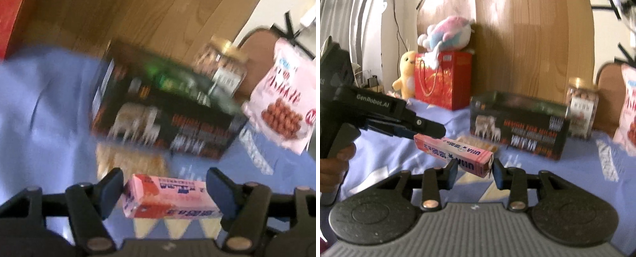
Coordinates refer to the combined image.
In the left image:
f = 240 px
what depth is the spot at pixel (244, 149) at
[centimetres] 43.6 centimetres.
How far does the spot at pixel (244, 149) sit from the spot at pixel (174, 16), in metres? 0.292 metres.
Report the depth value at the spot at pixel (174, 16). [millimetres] 426 millimetres.
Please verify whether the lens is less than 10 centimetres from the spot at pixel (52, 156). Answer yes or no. No.
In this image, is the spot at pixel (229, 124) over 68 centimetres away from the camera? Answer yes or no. No.
